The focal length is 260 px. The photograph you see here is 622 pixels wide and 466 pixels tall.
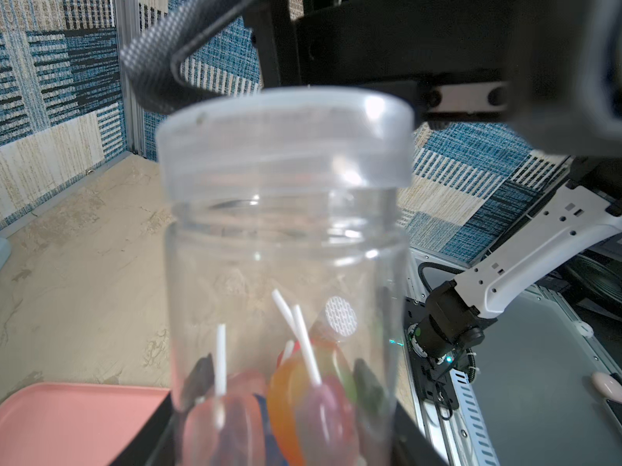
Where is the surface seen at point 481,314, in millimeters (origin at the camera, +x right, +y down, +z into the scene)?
(244, 110, 411)

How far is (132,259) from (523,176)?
0.83 meters

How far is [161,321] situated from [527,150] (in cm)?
77.6

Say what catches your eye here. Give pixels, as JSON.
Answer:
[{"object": "jar", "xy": [285, 282]}]

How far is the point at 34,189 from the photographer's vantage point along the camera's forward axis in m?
0.43

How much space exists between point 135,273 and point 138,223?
116 millimetres

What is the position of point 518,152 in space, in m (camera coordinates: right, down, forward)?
(0.440, -0.162, 0.608)

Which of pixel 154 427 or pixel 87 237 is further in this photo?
pixel 87 237

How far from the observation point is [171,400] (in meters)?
0.06

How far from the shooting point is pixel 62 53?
40.2 centimetres

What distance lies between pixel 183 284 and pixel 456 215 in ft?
2.51

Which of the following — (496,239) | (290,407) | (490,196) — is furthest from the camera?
(496,239)

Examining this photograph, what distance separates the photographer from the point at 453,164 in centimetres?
63.0

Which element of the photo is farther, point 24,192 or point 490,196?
point 490,196

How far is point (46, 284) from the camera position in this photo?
0.35 meters

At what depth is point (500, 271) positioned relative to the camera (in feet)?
1.30

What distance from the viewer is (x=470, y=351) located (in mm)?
525

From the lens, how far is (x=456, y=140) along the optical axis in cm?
59.8
